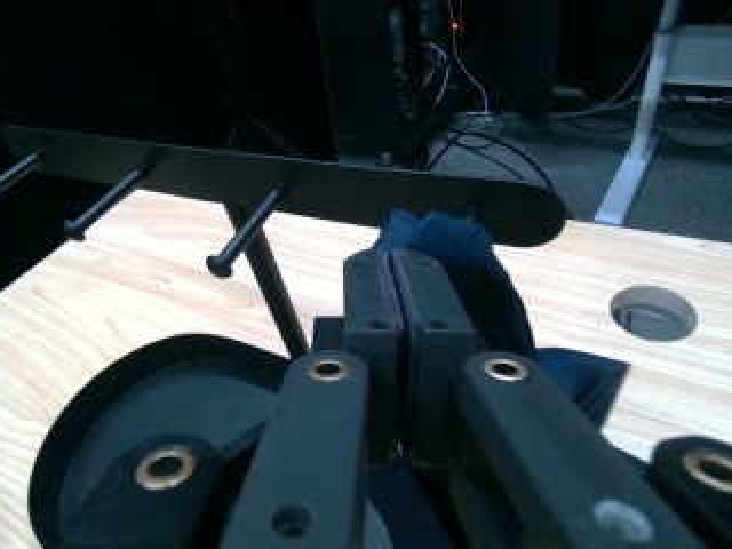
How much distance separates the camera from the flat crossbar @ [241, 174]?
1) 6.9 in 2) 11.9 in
1
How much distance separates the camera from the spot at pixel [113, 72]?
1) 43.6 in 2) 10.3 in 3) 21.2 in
1
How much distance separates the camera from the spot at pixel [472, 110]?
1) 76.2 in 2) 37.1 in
1
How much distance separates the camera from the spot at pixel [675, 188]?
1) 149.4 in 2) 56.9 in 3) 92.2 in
2
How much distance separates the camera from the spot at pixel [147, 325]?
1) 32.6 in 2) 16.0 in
2
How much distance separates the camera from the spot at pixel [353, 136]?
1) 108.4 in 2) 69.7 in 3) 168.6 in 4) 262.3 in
2
